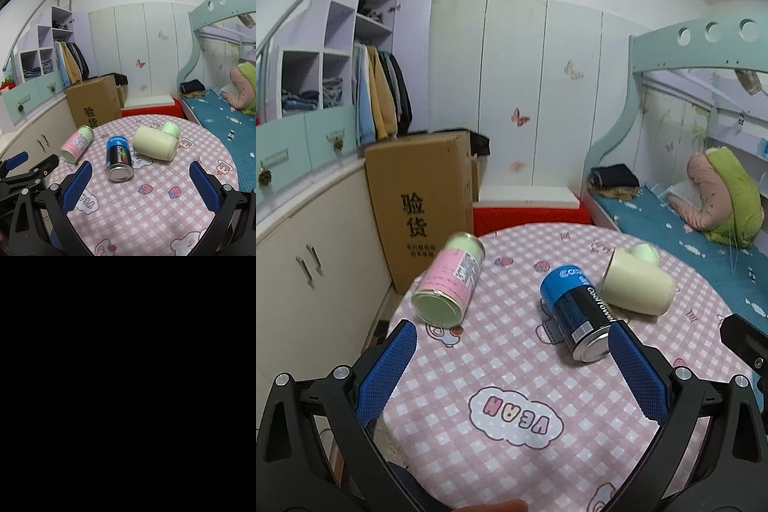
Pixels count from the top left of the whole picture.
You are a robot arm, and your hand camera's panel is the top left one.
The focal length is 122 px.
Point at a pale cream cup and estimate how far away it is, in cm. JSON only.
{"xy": [156, 146], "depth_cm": 29.8}
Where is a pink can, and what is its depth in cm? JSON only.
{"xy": [77, 143], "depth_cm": 34.7}
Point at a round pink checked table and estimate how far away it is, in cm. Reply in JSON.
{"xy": [160, 206], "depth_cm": 21.1}
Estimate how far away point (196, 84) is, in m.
1.388
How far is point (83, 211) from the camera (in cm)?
20.8
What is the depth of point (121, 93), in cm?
140.8
